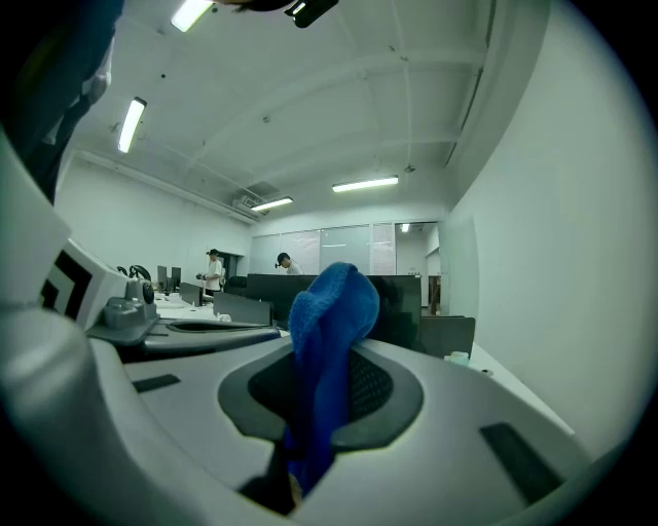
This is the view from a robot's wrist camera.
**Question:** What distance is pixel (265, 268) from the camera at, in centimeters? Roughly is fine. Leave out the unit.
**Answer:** 414

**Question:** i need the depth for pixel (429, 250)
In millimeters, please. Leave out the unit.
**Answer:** 2823

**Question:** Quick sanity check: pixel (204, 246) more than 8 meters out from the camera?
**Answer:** No.

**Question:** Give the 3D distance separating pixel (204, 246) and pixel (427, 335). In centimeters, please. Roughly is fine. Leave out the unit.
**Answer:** 457

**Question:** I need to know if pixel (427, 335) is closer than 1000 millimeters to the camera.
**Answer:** Yes.

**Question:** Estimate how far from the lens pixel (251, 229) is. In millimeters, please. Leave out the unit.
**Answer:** 4515

